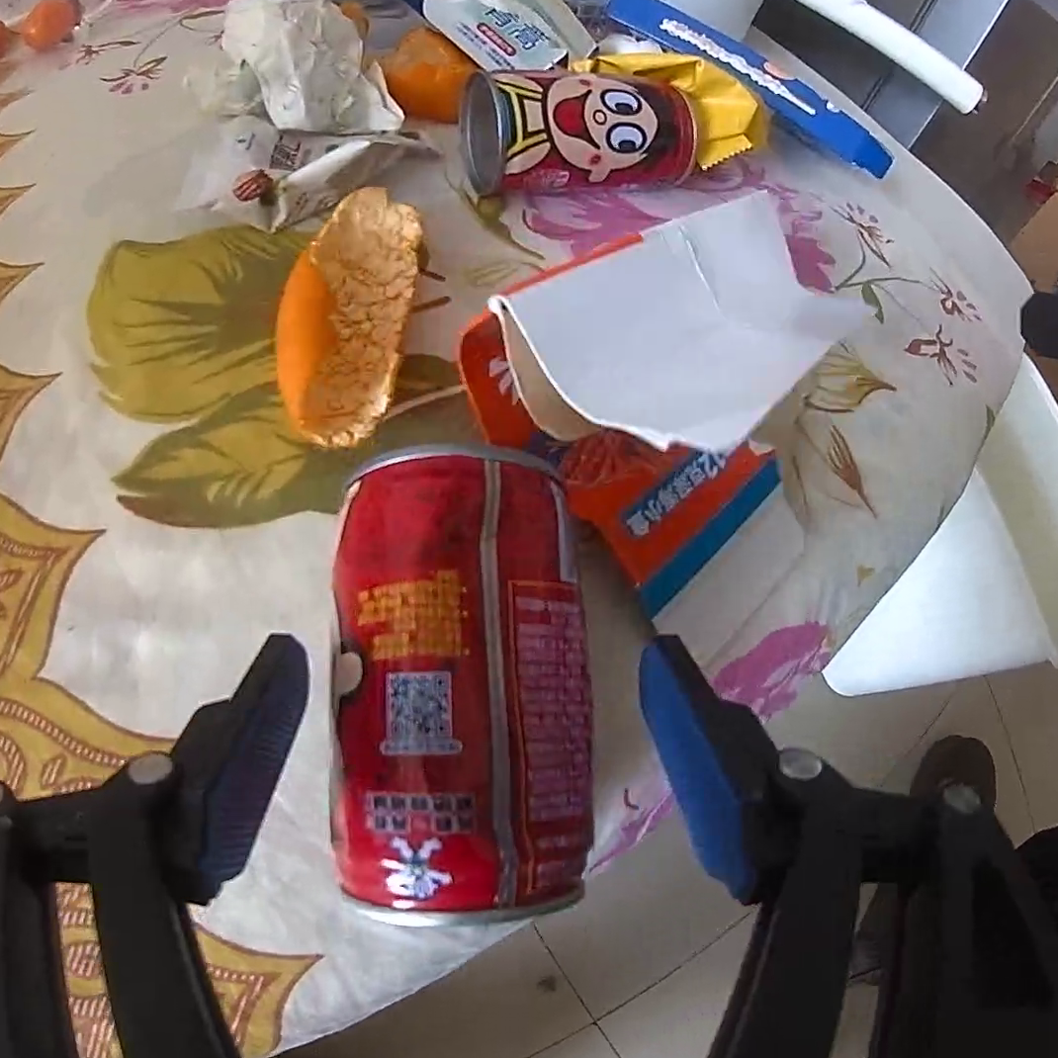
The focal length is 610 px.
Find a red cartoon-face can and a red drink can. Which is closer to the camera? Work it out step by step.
Red cartoon-face can: at (588, 133), depth ~ 18.8 cm
Red drink can: at (465, 692), depth ~ 9.3 cm
Comparison: 9.3 < 18.8
Answer: red drink can
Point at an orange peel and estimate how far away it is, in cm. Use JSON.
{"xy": [351, 336], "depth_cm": 15.3}
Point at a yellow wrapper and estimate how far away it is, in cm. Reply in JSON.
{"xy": [707, 89], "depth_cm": 20.3}
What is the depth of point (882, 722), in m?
0.479
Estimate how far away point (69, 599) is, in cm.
13.2
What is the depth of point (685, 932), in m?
0.384
